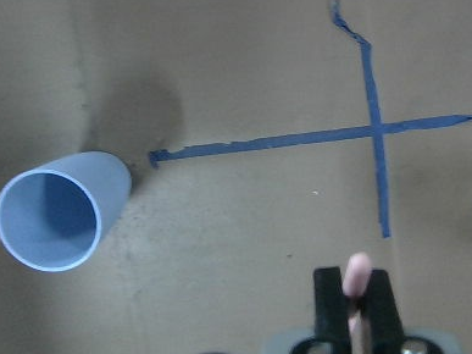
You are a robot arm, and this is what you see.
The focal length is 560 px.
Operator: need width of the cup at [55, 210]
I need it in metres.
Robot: 0.108 m.
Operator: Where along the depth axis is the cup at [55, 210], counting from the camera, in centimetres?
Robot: 47.2 cm.
